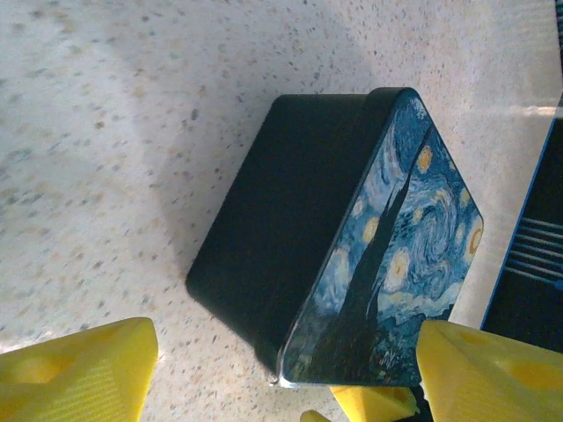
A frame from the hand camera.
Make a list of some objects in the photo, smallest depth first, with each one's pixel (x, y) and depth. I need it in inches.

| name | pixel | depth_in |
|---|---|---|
| dark painted tin box | [347, 223] | 5.1 |
| black plastic object | [526, 304] | 26.7 |

